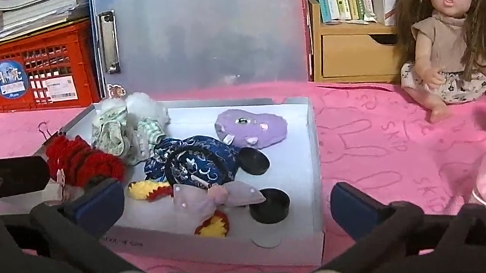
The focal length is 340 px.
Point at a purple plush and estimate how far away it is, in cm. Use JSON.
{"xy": [238, 127], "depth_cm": 34.9}
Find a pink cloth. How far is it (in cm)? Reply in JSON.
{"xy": [377, 143], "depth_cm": 34.9}
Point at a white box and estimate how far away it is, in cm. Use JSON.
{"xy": [295, 241], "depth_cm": 20.1}
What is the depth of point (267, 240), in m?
0.208
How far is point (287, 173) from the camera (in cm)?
31.8
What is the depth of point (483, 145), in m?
0.306
